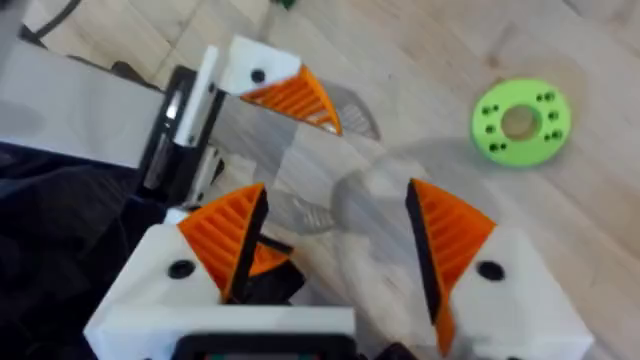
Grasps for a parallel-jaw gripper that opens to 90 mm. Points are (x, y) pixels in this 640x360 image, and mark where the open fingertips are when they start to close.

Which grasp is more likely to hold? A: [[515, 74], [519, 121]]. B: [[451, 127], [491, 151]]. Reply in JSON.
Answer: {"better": "A", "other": "finger_hits_object"}

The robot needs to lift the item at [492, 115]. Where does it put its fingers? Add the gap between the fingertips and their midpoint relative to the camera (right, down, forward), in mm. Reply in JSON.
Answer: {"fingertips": [[516, 124], [520, 174]], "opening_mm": 52, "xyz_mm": [200, -26, 378]}

